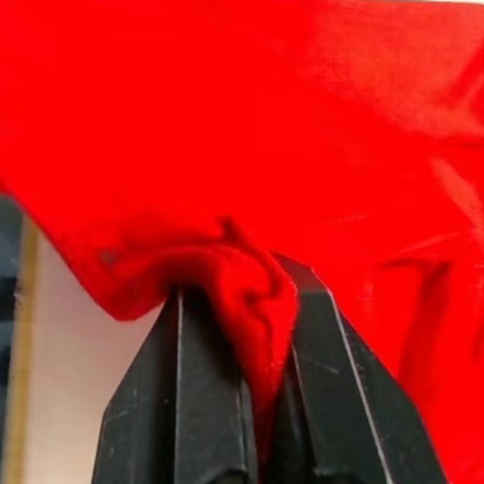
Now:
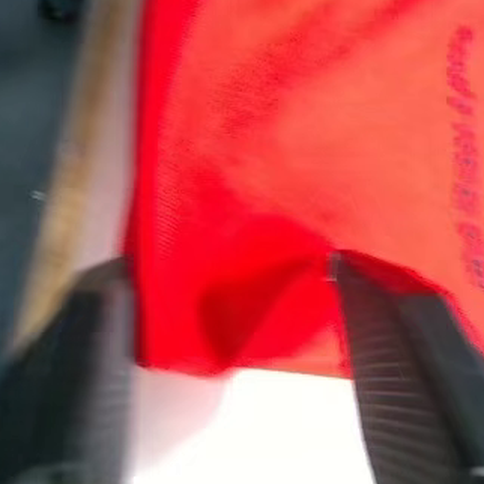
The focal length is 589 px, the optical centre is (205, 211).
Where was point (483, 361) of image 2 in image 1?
on the gripper
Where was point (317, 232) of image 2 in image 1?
hidden
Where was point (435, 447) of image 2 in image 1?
on the gripper
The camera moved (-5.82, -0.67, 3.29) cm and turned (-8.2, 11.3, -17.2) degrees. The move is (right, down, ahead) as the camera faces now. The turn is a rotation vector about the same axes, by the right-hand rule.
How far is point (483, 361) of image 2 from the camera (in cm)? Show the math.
Same point in image 1: it moves with the camera, so can't triangulate
Estimated depth ≈ 6.9 cm
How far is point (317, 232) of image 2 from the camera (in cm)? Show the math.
Same point in image 1: hidden, so can't triangulate
Estimated depth ≈ 11.3 cm
